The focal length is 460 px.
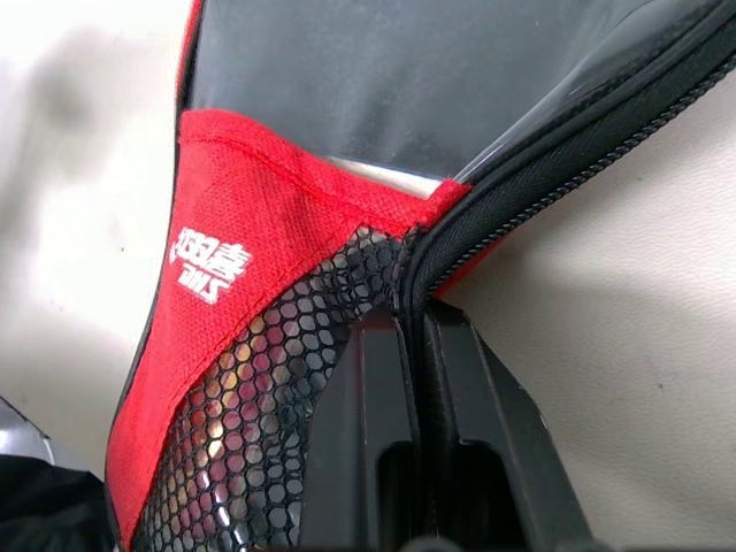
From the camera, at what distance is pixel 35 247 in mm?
239

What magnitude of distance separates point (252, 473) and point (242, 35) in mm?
151

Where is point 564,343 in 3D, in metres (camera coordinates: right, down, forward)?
(0.043, 0.014, 0.095)

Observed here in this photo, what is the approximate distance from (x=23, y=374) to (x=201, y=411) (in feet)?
0.58

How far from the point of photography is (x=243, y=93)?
0.16m

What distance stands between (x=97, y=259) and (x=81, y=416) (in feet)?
0.23

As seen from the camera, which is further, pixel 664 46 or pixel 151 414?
pixel 151 414

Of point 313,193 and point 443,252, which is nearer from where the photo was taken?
point 443,252

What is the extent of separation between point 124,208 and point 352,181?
0.450 ft

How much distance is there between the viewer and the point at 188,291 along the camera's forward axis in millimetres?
115

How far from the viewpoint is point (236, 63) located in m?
0.16

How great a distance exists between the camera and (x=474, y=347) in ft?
0.24

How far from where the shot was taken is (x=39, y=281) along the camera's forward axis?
0.23m

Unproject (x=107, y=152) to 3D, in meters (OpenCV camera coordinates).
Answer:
(-0.124, -0.061, 0.218)

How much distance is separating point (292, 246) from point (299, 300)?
0.047ft

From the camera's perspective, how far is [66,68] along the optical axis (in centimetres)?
25.6

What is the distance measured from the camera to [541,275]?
0.323ft

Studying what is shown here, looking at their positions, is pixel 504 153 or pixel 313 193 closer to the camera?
pixel 504 153

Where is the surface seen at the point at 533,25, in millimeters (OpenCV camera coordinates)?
(40, -58, 102)

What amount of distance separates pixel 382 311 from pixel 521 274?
0.04 meters

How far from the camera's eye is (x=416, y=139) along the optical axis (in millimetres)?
121
